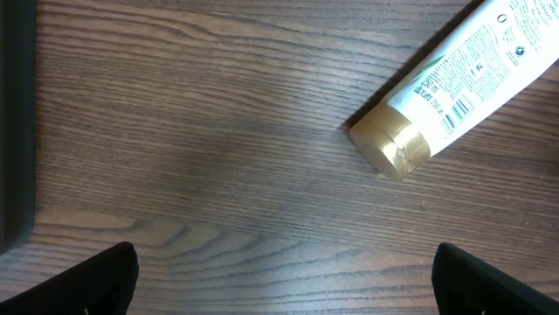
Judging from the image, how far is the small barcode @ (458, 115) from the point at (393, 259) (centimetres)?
about 12.7 cm

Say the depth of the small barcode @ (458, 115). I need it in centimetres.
about 17.0 cm

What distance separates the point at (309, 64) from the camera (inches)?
about 8.2 in

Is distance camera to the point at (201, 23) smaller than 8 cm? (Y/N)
N

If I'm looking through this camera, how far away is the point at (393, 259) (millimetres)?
about 232 mm

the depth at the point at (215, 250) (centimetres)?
about 23.5 cm

